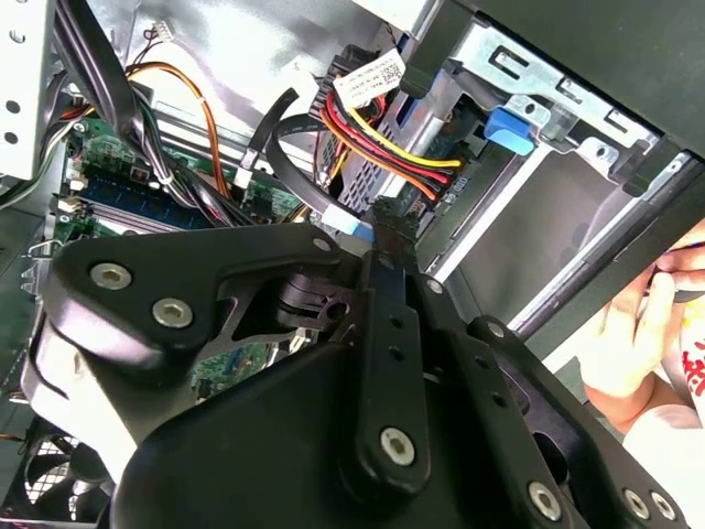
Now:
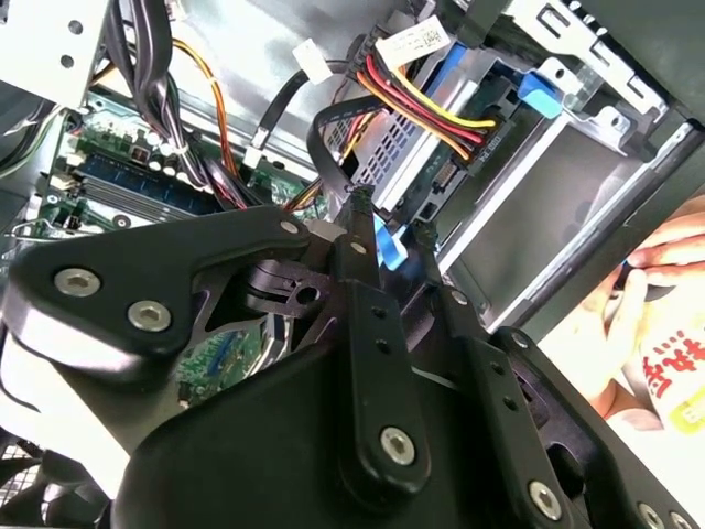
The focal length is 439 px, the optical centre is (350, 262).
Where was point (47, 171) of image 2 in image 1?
[58, 192]
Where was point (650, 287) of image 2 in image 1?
[678, 291]
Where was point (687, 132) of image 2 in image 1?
[684, 162]
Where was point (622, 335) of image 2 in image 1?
[648, 338]
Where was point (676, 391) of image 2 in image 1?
out of view
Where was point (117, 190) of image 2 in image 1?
[118, 212]
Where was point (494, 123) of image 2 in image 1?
[459, 164]
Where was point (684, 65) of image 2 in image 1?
[670, 98]
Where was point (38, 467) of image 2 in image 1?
[68, 464]
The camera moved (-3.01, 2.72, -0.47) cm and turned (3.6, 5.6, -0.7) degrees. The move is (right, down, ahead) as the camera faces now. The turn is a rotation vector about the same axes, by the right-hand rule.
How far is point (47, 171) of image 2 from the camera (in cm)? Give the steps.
Same point in image 1: (58, 192)
Lens distortion: small
Corrected for the turn = (58, 192) rotated by (-3.6, -5.6, 0.7) degrees = (-5, 212)
Shift in x = -5 - 47 = -52 px
Pixels from centre = -5 - 350 = -355 px
Depth = (focal length * move right - pixels from centre * move ahead) / shift = (439 * (-3.01) - (-355) * (-0.47)) / (-52) = (-1321.39 - 166.85) / (-52) = -1488.24 / (-52) = 28.6 cm
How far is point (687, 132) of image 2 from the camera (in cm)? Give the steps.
Same point in image 1: (684, 162)
Lens distortion: small
Corrected for the turn = (684, 162) rotated by (-3.6, -5.6, 0.7) degrees = (618, 200)
Shift in x = 618 - 687 = -69 px
Pixels from centre = 618 - 350 = 268 px
Depth = (focal length * move right - pixels from centre * move ahead) / shift = (439 * (-3.01) - 268 * (-0.47)) / (-69) = (-1321.39 - (-125.96)) / (-69) = -1195.43 / (-69) = 17.3 cm
